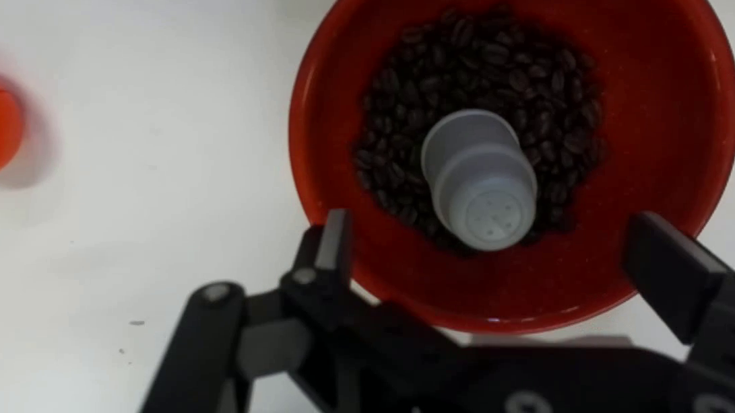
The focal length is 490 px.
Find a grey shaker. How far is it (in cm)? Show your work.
Pixel: (476, 163)
Edges: (432, 204), (526, 157)
Size in pixels = √((526 − 432)² + (204 − 157)²) = 105 px
Actual size ≈ 3.9 cm
Distance = focal length × actual size / size in pixels = 490 × 3.9 / 105 = 18.2 cm
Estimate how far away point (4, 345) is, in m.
0.317
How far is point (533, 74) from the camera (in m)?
0.216
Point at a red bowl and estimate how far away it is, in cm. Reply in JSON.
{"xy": [675, 76], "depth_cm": 18.5}
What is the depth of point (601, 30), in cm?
20.2
